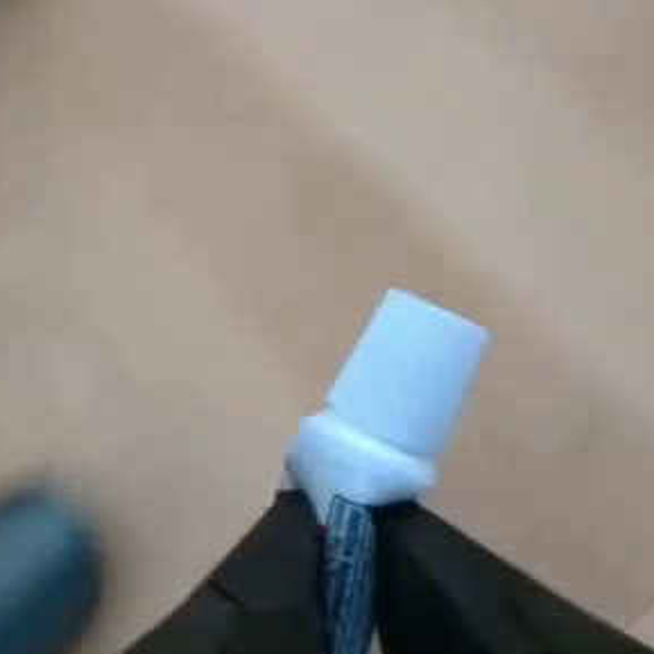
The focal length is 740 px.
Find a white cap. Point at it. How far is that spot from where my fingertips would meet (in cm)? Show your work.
Where the fingertips would meet: pixel (340, 521), depth ~ 10.9 cm
White cap: pixel (406, 379), depth ~ 10.0 cm
Ahead = object depth - fingertip depth = 10.0 - 10.9 = -0.9 cm
Right of the fingertips ~ 0.8 cm
Down from the fingertips ~ -2.1 cm
Distance = sqrt(ahead**2 + right**2 + down**2) = sqrt((-0.9)**2 + 0.8**2 + (-2.1)**2) = 2.4 cm
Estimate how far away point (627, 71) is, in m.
0.16
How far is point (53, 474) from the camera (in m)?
0.14
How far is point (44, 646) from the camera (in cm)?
12.2
